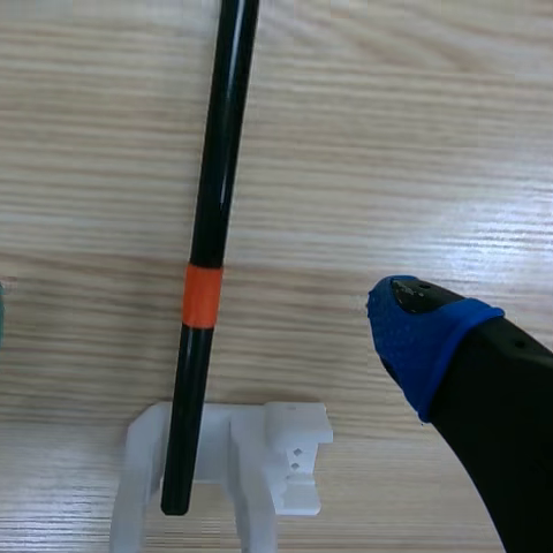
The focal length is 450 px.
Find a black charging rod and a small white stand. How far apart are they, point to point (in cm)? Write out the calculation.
Black charging rod: at (211, 207), depth ≈ 15.1 cm
Small white stand: at (288, 460), depth ≈ 18.6 cm
Offset in the image plane ≈ 10.4 cm
Depth offset = 18.6 - 15.1 = 3.5 cm
Straight-line distance = sqrt(offset in the image plane^2 + depth offset^2) = sqrt(10.4^2 + 3.5^2) = 11.0 cm
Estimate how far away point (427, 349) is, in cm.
9.1
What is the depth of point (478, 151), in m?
0.173
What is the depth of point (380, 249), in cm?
18.5
